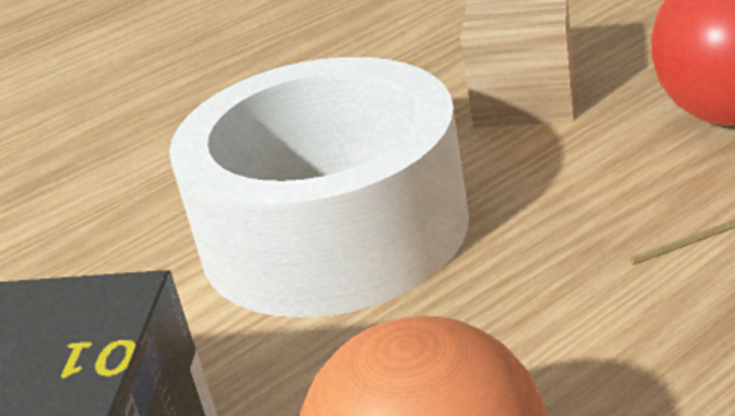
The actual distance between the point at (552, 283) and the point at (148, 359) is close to 15.6 cm.
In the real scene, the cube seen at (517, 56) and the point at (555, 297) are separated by 12.4 cm, point to point.
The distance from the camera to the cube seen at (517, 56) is 50.3 cm.
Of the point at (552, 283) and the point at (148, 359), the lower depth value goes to the point at (148, 359).
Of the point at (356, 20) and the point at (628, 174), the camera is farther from the point at (356, 20).
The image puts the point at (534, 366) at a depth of 39.2 cm.
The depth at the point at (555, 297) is 42.0 cm.
